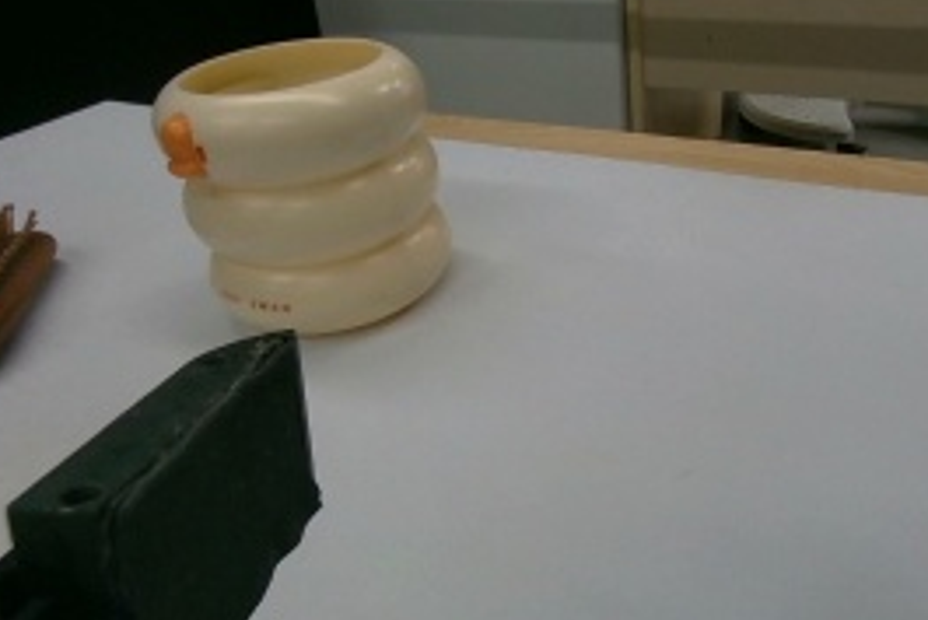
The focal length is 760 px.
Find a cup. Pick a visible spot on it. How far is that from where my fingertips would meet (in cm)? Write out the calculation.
Where the fingertips would meet: pixel (635, 359), depth ~ 11.2 cm
Cup: pixel (309, 183), depth ~ 27.5 cm
Ahead = object depth - fingertip depth = 27.5 - 11.2 = 16.3 cm
Right of the fingertips ~ -10.5 cm
Down from the fingertips ~ -5.4 cm
Distance = sqrt(ahead**2 + right**2 + down**2) = sqrt(16.3**2 + (-10.5)**2 + (-5.4)**2) = 20.1 cm
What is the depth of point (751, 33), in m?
1.39
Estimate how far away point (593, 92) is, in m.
1.54
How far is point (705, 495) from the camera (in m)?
0.22
